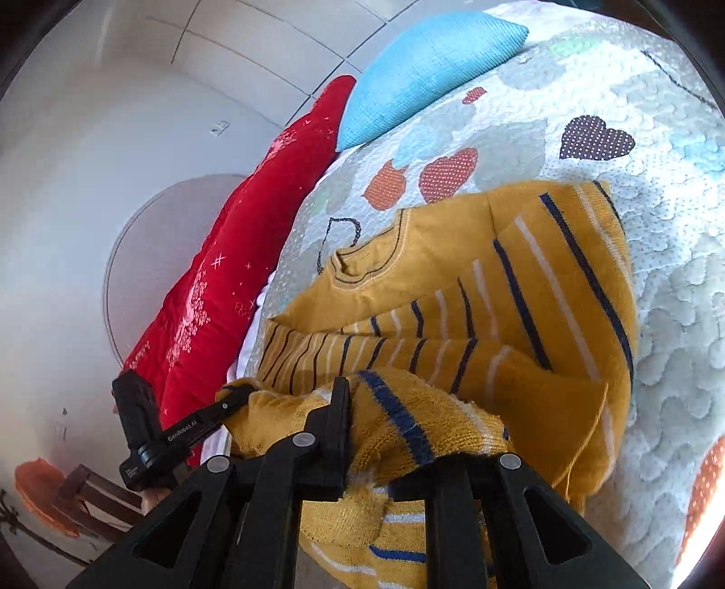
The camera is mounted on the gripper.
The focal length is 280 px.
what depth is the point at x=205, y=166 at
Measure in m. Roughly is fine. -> 1.46 m.
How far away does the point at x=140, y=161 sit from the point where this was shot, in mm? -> 1162 mm.
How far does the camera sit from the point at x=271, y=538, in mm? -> 40 mm.
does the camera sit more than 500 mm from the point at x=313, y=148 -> Yes.
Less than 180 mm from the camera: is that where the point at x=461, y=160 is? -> No.
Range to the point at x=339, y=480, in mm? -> 66 mm.
